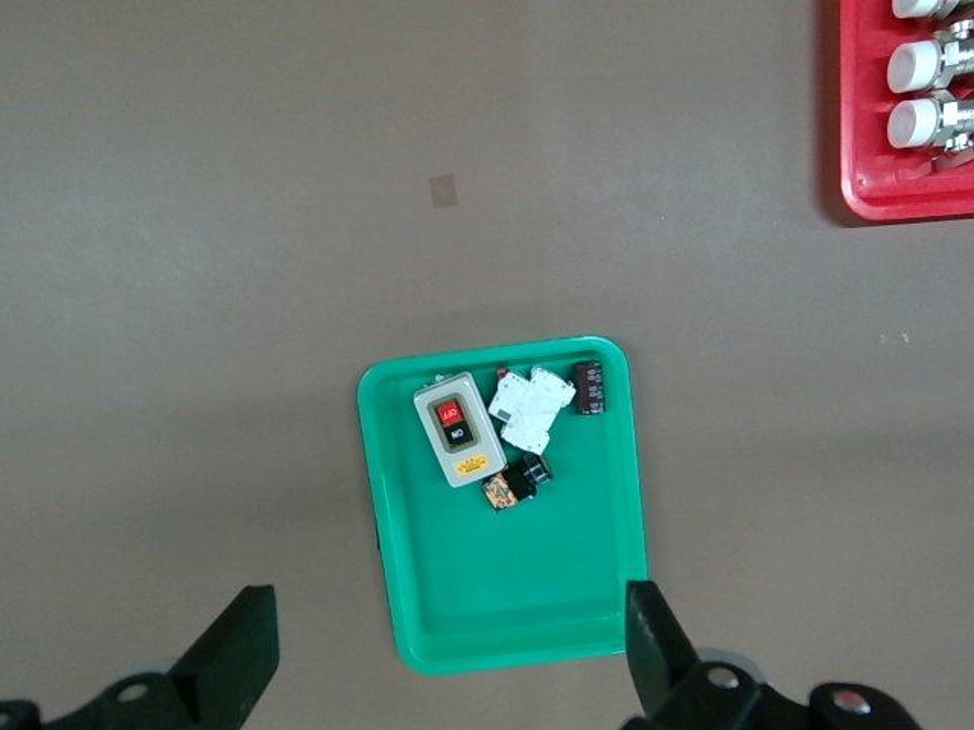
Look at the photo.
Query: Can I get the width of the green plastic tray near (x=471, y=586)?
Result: 264 mm
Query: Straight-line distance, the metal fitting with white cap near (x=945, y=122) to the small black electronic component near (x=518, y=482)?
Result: 505 mm
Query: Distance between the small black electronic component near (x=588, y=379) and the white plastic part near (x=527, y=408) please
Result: 66 mm
